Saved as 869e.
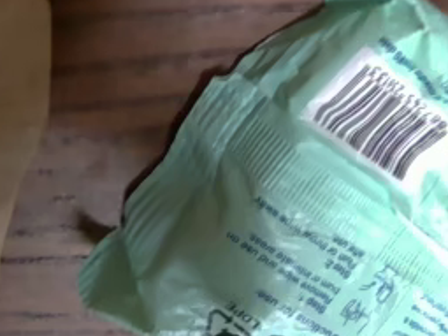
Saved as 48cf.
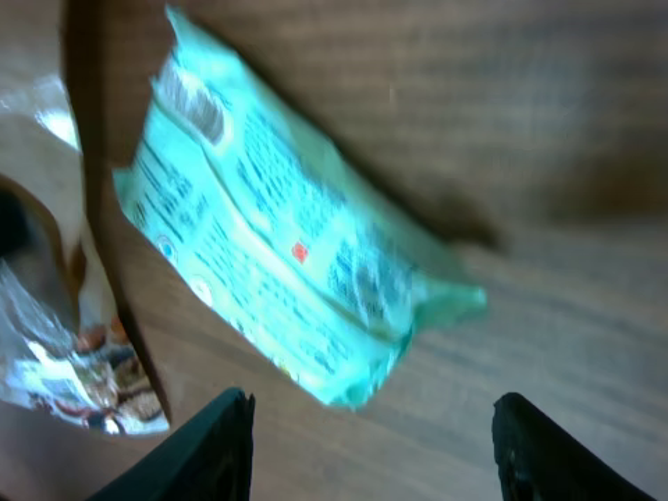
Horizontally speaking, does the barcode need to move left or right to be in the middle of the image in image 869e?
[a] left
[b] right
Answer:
a
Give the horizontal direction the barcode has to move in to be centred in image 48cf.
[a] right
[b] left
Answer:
a
